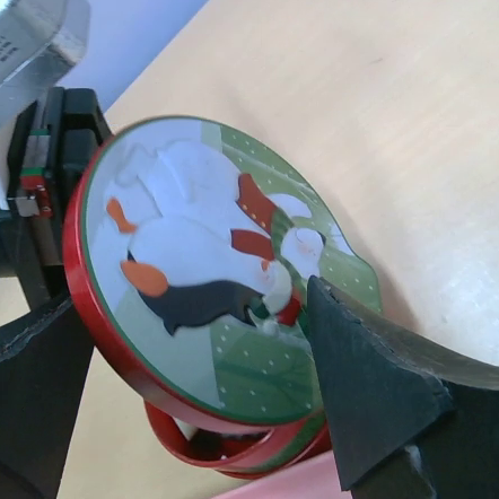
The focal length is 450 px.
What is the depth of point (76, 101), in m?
0.18
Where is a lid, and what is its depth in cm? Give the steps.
Location: (199, 236)
Opposite edges: (76, 194), (305, 332)
Size in the image = sqrt((305 - 76)^2 + (332 - 194)^2) = 267 px
Physical size: about 8.5 cm
Distance = focal length * physical size / size in the image = 450 * 8.5 / 267 = 14.3 cm
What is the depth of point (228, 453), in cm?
18.9
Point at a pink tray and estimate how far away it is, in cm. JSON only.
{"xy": [312, 479], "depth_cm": 18.5}
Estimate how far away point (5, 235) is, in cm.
16.5
